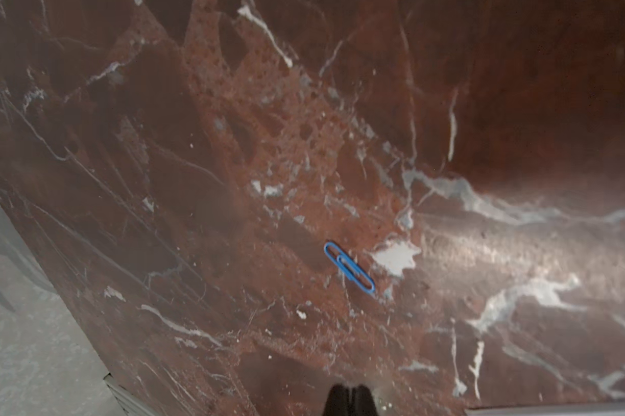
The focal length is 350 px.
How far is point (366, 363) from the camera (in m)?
0.180
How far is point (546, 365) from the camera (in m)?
0.123
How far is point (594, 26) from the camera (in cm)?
7.7
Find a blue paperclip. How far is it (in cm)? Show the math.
Position in the image: (339, 258)
Edge pixels: (325, 244), (374, 292)
Apparent size = √((374 - 325)² + (292 - 244)²) = 69 px
Actual size ≈ 2.9 cm
Distance from the camera = focal length · actual size / apparent size = 350 · 2.9 / 69 = 14.7 cm
